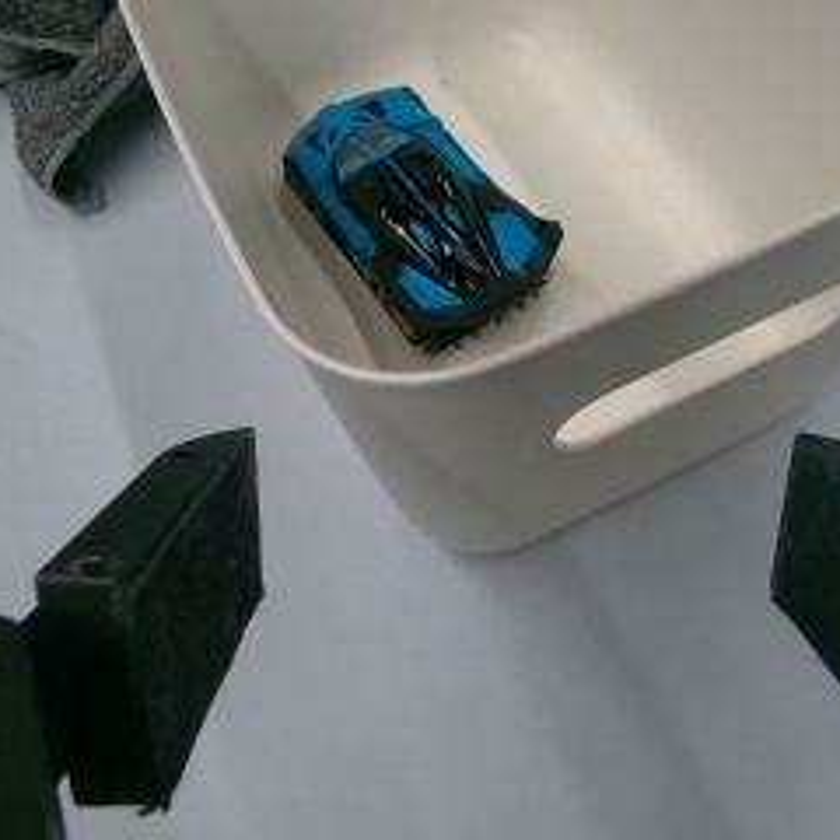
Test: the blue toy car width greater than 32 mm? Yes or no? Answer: yes
